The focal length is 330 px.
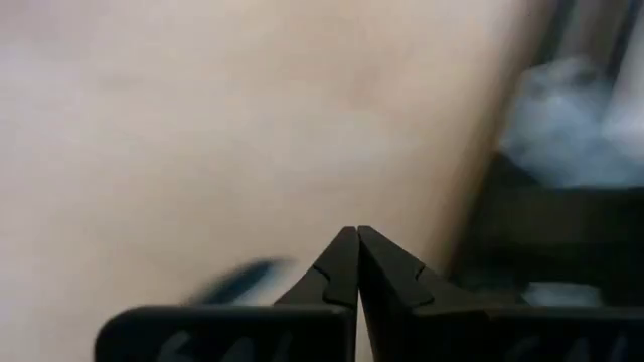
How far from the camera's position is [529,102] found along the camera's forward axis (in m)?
0.181

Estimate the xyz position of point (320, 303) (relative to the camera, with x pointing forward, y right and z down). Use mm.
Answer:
(58, 0, 22)

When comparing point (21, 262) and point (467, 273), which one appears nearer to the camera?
point (21, 262)

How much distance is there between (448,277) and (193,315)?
15.8 centimetres

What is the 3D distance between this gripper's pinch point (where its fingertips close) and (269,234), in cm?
4.4

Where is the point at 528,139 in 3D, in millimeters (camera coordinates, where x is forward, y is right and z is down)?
(176, 113, -24)

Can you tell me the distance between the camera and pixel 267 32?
5.28 inches

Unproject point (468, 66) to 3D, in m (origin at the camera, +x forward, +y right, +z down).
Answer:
(0.174, 0.078, -0.063)

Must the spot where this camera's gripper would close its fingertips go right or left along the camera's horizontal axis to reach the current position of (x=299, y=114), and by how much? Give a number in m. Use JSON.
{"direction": "left", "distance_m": 0.021}

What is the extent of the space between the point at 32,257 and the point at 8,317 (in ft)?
0.065

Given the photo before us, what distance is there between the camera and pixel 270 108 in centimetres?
13.5

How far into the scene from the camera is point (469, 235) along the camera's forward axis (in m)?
0.168

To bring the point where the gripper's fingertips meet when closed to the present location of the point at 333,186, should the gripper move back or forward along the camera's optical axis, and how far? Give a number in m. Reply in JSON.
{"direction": "forward", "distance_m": 0.038}

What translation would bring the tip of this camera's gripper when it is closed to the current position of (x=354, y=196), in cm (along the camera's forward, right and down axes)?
(4.2, 0.4, -1.2)

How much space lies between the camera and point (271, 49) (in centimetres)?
13.5

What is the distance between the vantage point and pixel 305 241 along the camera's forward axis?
0.143 metres

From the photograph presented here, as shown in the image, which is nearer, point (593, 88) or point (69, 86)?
point (69, 86)

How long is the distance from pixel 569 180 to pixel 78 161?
22.5cm

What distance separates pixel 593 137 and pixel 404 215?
0.121 m

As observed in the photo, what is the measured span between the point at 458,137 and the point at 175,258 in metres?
0.148

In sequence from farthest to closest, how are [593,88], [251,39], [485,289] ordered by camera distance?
1. [593,88]
2. [485,289]
3. [251,39]

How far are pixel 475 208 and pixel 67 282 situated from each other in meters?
0.182

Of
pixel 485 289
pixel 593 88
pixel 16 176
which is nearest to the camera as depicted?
pixel 16 176

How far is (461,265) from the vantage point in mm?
165

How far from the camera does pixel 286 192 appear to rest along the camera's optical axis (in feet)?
0.457

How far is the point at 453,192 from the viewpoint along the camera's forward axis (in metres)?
0.173

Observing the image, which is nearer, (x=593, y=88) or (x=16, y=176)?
(x=16, y=176)
